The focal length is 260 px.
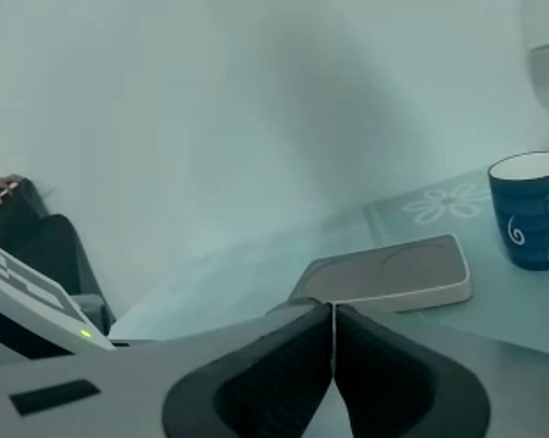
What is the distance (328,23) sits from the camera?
414 millimetres

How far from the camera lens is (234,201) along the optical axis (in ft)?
1.911

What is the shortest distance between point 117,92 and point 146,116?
0.364 ft

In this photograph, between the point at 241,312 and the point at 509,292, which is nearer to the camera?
the point at 509,292

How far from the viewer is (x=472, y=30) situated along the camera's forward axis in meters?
0.342

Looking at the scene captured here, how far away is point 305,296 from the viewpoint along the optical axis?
0.273m

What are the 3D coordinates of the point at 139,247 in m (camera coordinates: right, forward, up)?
(-0.352, 0.695, -0.078)

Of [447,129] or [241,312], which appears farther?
[447,129]

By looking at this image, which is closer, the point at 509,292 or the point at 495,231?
the point at 509,292

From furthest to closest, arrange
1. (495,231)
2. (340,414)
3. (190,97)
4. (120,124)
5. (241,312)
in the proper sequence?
(120,124) > (190,97) > (241,312) > (495,231) > (340,414)

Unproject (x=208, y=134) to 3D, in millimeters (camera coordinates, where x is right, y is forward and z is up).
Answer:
(-142, 547, 173)

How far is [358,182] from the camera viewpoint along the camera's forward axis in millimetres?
507

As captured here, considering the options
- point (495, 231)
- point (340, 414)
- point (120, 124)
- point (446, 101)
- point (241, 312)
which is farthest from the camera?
point (120, 124)

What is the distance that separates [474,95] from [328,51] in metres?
0.306

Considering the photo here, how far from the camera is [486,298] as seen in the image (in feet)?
0.568

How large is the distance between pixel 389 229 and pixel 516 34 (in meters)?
0.494

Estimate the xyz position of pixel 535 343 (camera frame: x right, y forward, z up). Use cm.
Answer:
(16.0, 11.5, -9.0)

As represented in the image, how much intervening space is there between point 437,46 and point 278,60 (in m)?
0.313

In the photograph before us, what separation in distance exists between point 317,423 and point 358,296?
11.2 cm

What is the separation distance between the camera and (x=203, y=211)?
2.002ft

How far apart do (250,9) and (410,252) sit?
1.722 ft

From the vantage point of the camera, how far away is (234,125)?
0.527 metres

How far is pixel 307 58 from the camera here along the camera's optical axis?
17.63 inches
